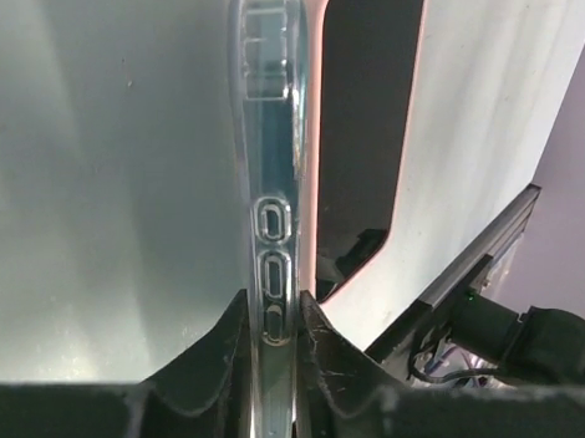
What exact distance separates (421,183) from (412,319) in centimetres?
16.9

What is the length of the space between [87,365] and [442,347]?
46.3 cm

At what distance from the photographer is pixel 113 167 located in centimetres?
12.7

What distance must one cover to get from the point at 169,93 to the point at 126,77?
0.049 feet

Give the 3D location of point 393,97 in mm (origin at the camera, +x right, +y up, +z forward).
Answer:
(44, 53, 217)

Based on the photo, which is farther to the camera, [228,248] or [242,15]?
[228,248]

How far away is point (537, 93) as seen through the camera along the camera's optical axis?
49.3 centimetres

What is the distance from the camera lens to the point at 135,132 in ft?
0.421

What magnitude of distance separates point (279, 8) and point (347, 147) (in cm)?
12.7

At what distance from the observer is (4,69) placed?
0.097 meters

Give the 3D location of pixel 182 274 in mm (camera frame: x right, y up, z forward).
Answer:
(-38, -19, 165)

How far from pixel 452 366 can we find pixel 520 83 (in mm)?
335

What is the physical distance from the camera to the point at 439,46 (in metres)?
0.263

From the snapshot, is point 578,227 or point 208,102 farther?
point 578,227

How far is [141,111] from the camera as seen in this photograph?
128 mm

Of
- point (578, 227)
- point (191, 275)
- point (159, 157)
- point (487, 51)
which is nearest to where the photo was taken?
point (159, 157)

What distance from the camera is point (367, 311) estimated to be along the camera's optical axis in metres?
0.338

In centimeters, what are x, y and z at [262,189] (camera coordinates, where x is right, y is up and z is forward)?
(-0.6, 0.5, 8.9)

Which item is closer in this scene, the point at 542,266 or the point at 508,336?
the point at 508,336

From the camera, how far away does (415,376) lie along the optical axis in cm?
50.9

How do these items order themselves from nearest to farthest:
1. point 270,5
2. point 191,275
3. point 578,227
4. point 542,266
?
point 270,5, point 191,275, point 578,227, point 542,266

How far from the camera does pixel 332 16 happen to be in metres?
0.160
